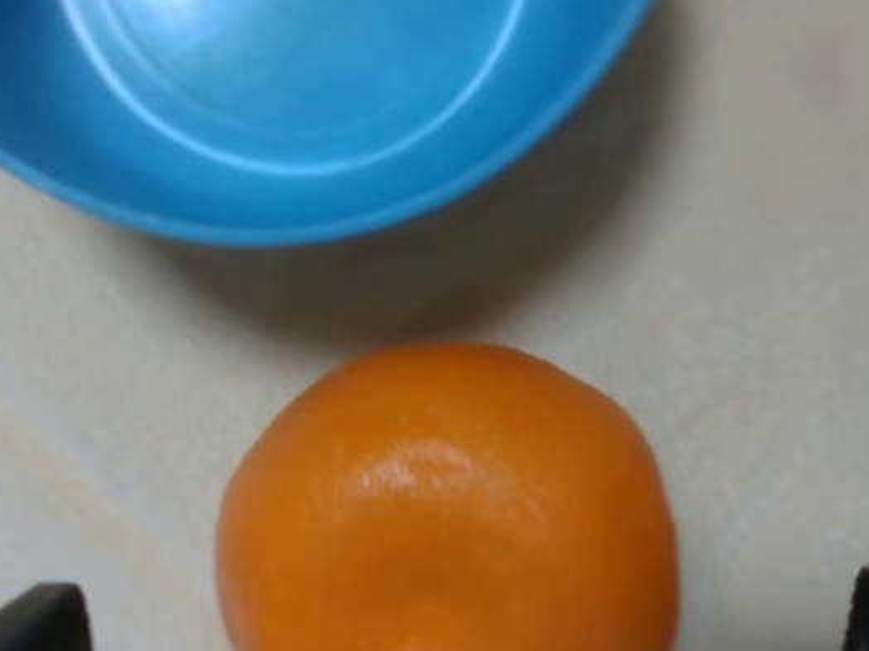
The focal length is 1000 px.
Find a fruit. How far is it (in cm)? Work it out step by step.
Position in the image: (446, 556)
Opposite edges: (218, 563), (676, 563)
Size in pixels = 676 - 218 = 458 px
Real size ≈ 7.3 cm
Depth = focal length × real size / size in pixels = 1000 × 7.3 / 458 = 15.9 cm
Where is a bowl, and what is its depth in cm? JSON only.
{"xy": [289, 94], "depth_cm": 18.4}
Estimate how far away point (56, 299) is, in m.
0.190
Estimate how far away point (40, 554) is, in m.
0.197
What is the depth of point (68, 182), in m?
0.140
